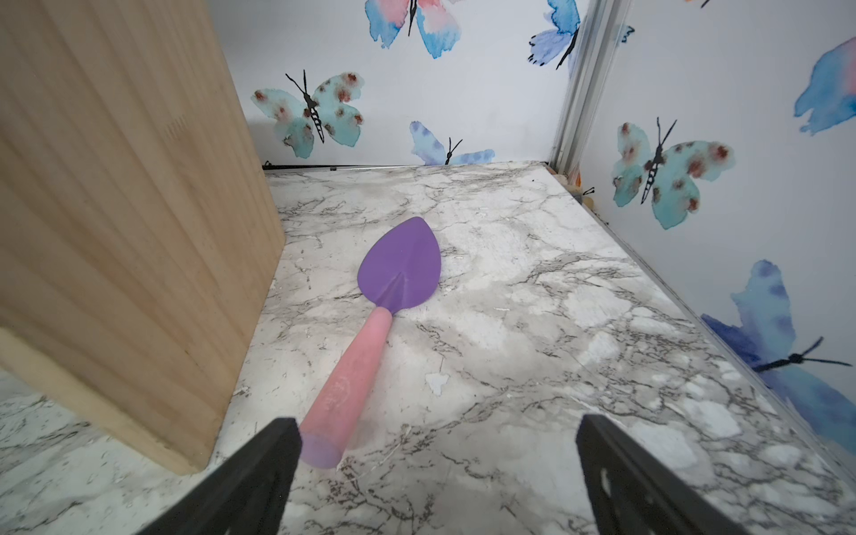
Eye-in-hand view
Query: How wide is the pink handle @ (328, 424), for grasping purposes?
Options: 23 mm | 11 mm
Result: 23 mm
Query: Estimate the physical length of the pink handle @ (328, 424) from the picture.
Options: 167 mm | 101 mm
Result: 101 mm
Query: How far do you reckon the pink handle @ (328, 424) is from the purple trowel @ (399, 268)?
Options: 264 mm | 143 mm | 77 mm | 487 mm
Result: 143 mm
